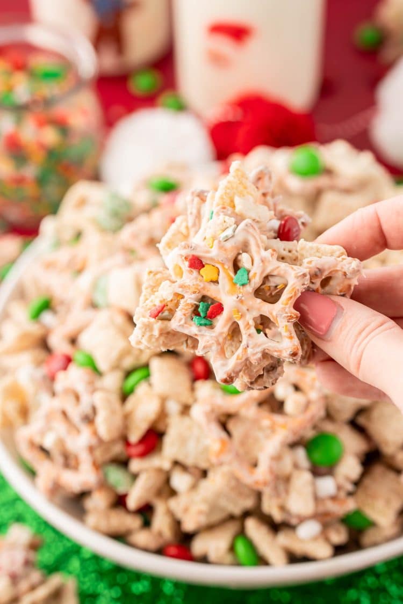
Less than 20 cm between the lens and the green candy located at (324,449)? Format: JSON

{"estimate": false}

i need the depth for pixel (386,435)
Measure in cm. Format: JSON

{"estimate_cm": 40.8}

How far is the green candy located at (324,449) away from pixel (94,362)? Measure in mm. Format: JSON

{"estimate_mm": 91}

